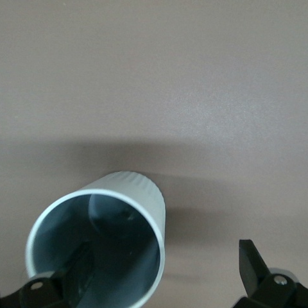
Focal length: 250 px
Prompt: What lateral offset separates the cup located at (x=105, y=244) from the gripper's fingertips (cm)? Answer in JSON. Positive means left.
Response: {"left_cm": 5.9}

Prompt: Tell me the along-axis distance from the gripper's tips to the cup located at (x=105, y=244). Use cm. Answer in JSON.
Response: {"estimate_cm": 5.5}

